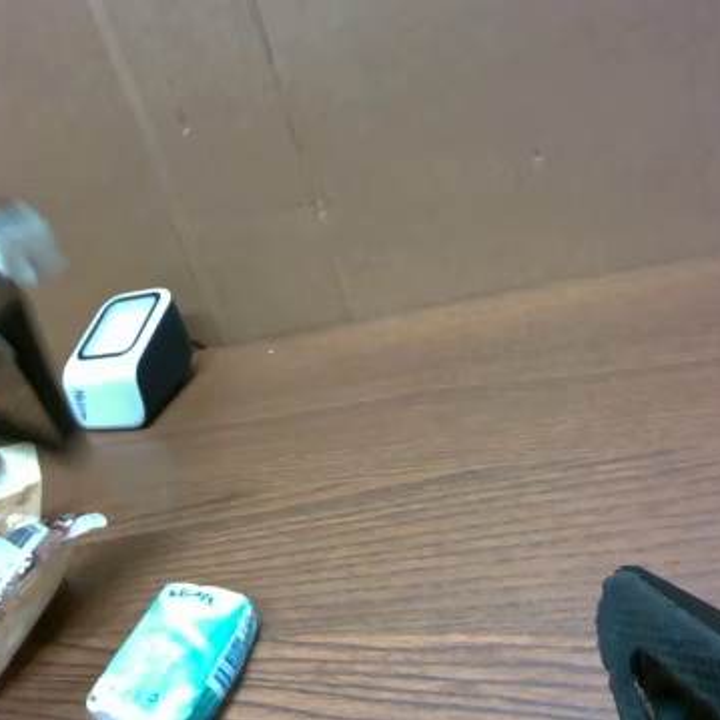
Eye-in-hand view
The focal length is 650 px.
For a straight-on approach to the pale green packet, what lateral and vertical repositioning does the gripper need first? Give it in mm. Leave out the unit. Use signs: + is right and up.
[-54, -179]
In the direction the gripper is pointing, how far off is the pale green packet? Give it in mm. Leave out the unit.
135
